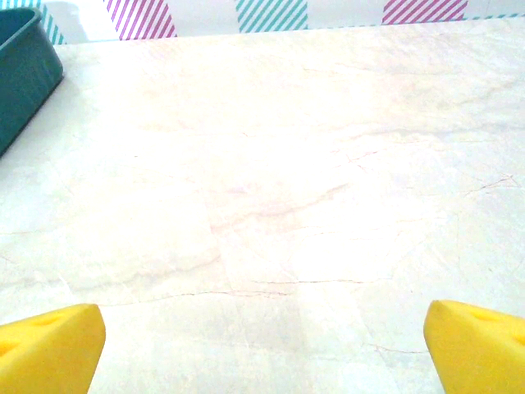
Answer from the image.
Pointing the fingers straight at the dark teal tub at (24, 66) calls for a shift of 23 centimeters to the left and 5 centimeters up.
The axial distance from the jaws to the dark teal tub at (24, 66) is 26 centimeters.
